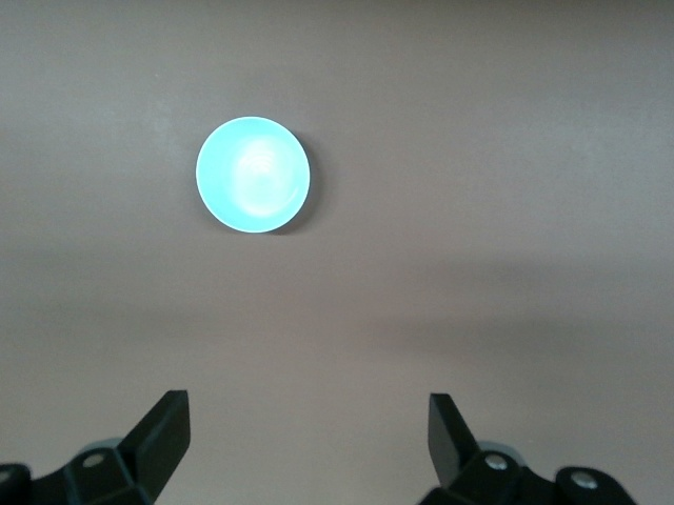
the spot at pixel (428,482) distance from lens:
528 mm
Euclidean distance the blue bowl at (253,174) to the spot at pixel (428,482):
450 mm
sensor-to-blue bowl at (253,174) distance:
469 mm
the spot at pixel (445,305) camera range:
490 mm
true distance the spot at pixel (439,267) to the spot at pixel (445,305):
47 mm
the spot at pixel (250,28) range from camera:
447 mm
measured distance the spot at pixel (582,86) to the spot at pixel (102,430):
721 mm
